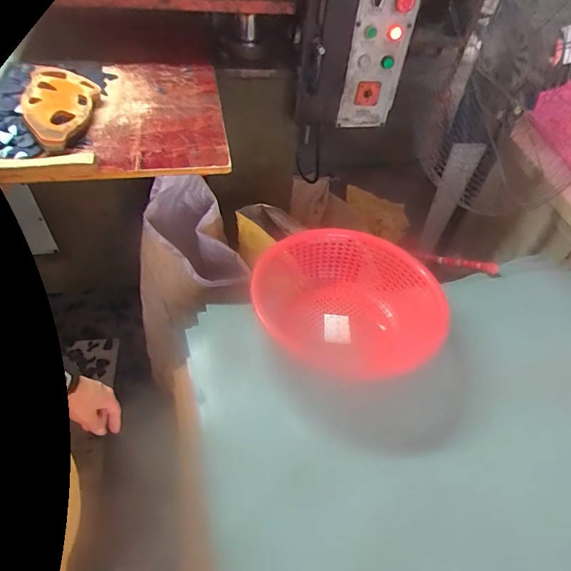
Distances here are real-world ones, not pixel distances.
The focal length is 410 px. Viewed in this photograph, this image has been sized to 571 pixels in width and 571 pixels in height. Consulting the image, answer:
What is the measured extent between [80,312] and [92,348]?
0.177m

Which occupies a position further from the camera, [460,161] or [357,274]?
[460,161]

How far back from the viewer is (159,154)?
72.4 centimetres

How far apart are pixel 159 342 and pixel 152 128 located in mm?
721

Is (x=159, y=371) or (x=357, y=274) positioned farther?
(x=159, y=371)

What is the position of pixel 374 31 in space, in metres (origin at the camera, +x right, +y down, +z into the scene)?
(0.205, -0.586, 0.951)

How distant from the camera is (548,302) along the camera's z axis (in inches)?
33.96

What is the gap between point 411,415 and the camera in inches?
30.74

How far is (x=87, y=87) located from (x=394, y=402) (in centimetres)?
84.3

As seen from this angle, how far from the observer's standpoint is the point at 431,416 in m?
0.769

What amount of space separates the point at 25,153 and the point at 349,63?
730 millimetres

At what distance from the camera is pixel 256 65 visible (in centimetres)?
100.4

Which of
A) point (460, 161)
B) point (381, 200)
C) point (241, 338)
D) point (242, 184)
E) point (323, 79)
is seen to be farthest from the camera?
point (381, 200)

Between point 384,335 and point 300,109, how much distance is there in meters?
0.633

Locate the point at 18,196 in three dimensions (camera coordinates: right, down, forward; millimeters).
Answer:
(-798, -265, 1234)

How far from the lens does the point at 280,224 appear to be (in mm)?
1184

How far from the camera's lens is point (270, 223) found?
118.5 cm

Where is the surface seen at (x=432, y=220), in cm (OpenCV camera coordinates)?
(61.9, -27.4, 173.4)

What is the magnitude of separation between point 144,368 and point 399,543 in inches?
48.16

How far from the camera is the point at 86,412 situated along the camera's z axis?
551 mm

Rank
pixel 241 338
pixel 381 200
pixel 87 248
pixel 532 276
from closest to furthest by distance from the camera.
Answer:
pixel 241 338 → pixel 532 276 → pixel 87 248 → pixel 381 200

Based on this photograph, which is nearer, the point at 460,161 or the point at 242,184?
the point at 242,184

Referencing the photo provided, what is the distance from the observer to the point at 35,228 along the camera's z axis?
133.0 cm
